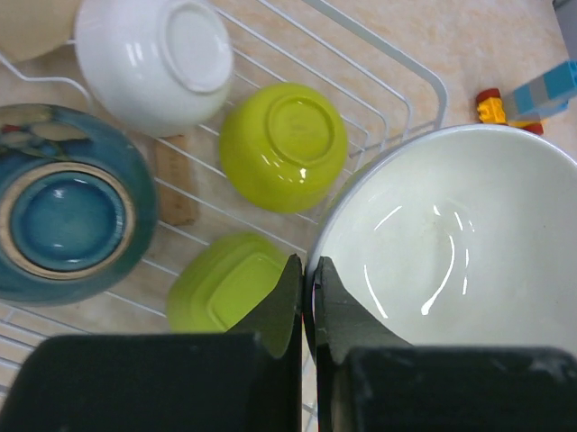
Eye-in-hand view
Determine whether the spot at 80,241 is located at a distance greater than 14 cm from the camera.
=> yep
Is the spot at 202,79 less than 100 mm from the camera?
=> nope
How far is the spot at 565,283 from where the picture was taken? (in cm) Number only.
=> 15.1
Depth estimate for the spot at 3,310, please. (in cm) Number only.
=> 28.1
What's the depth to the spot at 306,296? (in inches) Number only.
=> 4.0
